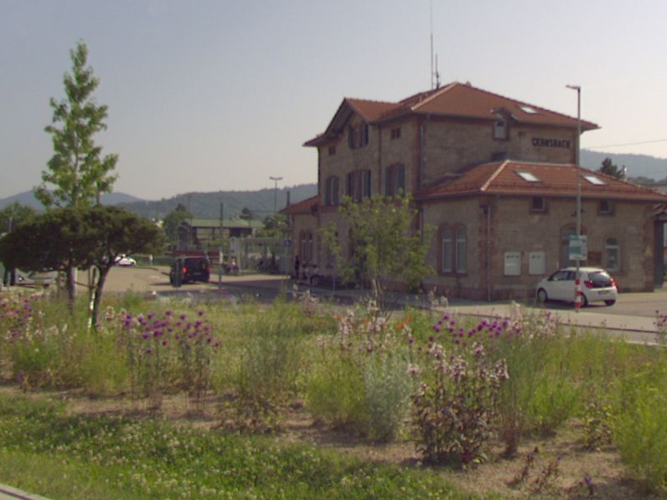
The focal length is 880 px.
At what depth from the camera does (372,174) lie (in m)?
46.7

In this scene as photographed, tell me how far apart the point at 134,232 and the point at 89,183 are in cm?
760

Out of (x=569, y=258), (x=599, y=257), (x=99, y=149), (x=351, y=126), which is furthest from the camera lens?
(x=351, y=126)

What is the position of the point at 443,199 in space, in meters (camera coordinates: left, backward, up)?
(-5.05, -39.70, 2.22)

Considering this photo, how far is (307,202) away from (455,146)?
61.1ft

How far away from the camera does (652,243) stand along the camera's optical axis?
4008 cm

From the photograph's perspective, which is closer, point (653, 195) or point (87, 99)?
point (87, 99)

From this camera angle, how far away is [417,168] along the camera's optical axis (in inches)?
1670

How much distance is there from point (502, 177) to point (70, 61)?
69.7 feet

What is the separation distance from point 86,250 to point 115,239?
1.82 feet

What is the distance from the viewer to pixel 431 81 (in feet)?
158

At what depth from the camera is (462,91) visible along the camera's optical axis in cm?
4734

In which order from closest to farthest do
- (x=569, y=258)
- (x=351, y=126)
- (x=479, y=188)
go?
(x=569, y=258) < (x=479, y=188) < (x=351, y=126)

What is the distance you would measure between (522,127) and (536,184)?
7638mm

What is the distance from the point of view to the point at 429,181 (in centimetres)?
4261

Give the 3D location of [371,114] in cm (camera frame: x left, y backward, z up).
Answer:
(-208, -4658, 704)

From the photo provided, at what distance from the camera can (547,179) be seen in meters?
38.9

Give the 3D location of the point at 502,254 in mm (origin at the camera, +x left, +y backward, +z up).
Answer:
(-7214, -37130, -156)

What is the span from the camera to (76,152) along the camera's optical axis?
22.6 meters

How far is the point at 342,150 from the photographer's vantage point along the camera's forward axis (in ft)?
167

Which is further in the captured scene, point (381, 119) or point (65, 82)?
point (381, 119)

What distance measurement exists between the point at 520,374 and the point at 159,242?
7.15 m

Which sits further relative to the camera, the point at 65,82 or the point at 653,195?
the point at 653,195
